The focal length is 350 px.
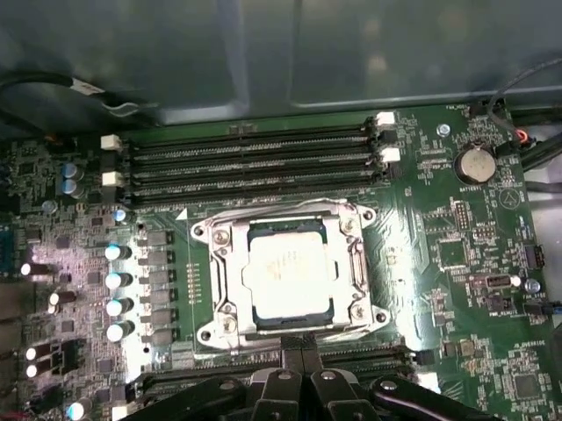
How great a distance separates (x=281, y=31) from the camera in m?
0.133

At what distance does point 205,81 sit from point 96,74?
0.156 ft

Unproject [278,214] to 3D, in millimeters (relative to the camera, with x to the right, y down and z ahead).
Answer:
(0, 0, 193)

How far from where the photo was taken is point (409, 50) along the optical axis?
154mm

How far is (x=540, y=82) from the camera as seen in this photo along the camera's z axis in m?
0.194

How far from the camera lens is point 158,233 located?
0.608 feet

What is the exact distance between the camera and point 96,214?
0.192 metres

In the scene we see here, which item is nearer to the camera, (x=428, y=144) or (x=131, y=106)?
(x=131, y=106)

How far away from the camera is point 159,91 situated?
0.564ft

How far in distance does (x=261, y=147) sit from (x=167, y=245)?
0.247 ft

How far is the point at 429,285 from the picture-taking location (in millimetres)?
191

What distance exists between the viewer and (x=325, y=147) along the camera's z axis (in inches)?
7.80

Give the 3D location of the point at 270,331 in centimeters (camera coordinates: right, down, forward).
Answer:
(-0.4, 6.1, 17.9)

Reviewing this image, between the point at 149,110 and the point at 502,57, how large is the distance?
0.182m

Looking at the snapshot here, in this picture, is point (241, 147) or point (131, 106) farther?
point (241, 147)

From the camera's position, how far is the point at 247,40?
5.44 inches

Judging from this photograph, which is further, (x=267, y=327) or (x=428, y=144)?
(x=428, y=144)

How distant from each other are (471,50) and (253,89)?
103 millimetres

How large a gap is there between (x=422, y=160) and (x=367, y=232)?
0.054 meters

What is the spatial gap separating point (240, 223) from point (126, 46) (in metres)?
0.097

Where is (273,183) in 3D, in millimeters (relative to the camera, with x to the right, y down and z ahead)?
(-3, -17, 196)
